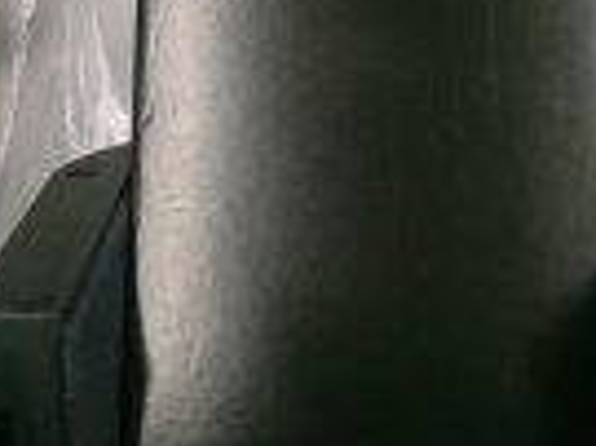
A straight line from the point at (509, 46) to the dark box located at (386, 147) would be 1.6cm long.
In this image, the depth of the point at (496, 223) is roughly 8.4cm.
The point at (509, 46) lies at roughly 8.9cm from the camera.
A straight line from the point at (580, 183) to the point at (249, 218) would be 3.0cm long.
